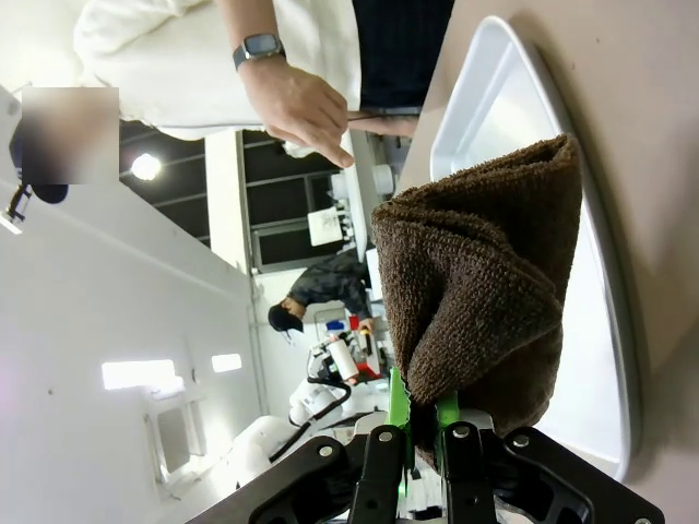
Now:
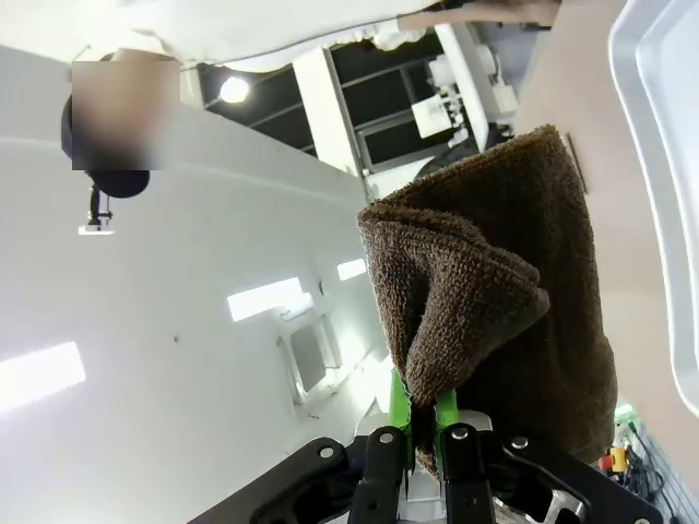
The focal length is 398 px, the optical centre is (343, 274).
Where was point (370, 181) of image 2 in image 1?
[257, 280]
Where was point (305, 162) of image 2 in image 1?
[198, 250]
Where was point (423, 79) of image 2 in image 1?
[324, 190]
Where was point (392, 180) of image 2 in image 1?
[278, 283]
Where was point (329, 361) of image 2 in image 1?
[194, 448]
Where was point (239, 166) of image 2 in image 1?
[135, 240]
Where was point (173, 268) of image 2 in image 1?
[56, 322]
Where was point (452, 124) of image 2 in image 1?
[343, 237]
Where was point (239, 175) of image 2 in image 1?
[134, 249]
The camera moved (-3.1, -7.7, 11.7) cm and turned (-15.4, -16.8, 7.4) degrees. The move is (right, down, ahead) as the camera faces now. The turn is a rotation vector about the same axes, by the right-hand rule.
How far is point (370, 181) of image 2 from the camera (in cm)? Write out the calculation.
Same point in image 1: (257, 280)
Lens distortion: small
Corrected for the turn = (257, 280) rotated by (15.4, 16.8, -7.4) degrees = (369, 175)
Parallax in y = 175 − 181 = -6 px, too small to triangulate
Estimated depth ≈ 573.5 cm
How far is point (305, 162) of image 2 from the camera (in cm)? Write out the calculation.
Same point in image 1: (198, 250)
Lens distortion: small
Corrected for the turn = (198, 250) rotated by (15.4, 16.8, -7.4) degrees = (309, 154)
Parallax in y = 154 − 162 = -8 px, too small to triangulate
Estimated depth ≈ 417.8 cm
